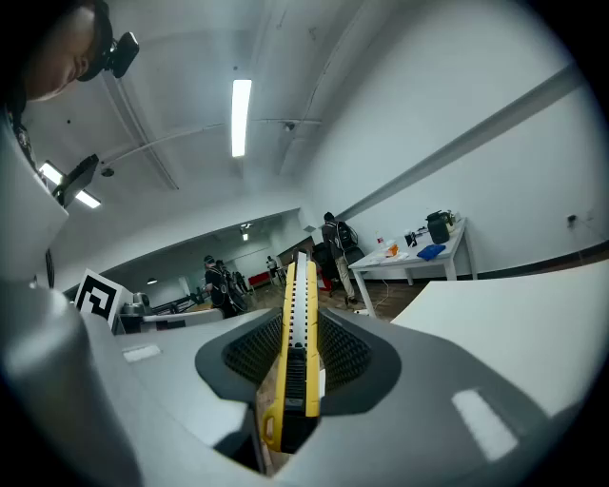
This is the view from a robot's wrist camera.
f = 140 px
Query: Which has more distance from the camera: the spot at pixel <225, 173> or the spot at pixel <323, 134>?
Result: The spot at pixel <225, 173>
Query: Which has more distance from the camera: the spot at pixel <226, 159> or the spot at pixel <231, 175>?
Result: The spot at pixel <231, 175>
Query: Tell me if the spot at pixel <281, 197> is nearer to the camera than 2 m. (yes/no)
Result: No
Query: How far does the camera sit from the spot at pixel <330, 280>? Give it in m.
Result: 3.2 m
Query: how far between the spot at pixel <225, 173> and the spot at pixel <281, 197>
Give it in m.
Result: 1.3 m
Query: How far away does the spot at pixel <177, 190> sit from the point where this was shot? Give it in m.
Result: 2.3 m
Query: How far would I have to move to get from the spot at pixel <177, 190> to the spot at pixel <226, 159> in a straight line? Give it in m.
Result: 1.2 m
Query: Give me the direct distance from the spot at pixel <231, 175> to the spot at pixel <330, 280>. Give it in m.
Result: 3.2 m
